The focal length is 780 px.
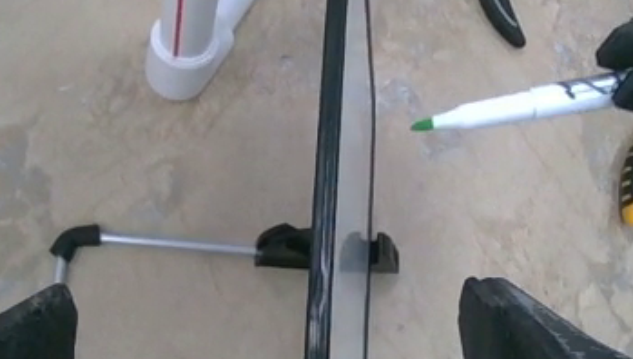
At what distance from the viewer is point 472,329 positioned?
140 mm

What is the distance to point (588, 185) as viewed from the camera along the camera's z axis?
0.46 metres

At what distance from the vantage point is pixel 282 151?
424 millimetres

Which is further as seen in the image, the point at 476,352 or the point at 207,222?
the point at 207,222

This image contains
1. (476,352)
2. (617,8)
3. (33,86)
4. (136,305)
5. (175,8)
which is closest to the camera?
(476,352)

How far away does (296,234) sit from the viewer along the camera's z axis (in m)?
0.40

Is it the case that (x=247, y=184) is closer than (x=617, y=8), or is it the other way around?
(x=247, y=184)

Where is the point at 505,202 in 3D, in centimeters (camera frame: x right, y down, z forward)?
(10.8, 1.3, 44.5)

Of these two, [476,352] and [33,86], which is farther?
[33,86]

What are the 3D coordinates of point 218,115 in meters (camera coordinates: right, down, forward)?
(-0.053, -0.035, 0.423)

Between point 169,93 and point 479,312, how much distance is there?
0.964 feet

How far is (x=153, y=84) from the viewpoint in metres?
0.41

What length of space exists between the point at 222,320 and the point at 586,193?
22.8cm

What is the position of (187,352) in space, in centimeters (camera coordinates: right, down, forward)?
(-6.2, 8.3, 37.6)

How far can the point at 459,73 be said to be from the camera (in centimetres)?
46.9

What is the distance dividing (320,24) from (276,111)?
0.212ft

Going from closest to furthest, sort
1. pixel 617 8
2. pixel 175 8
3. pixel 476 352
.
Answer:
pixel 476 352
pixel 175 8
pixel 617 8

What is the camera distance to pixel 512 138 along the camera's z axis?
18.18 inches

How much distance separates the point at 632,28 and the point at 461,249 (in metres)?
0.22

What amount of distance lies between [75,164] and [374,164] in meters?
0.16

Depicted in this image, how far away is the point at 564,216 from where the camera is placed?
45.1 cm

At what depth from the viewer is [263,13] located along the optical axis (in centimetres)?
45.2

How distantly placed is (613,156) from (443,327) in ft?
0.53
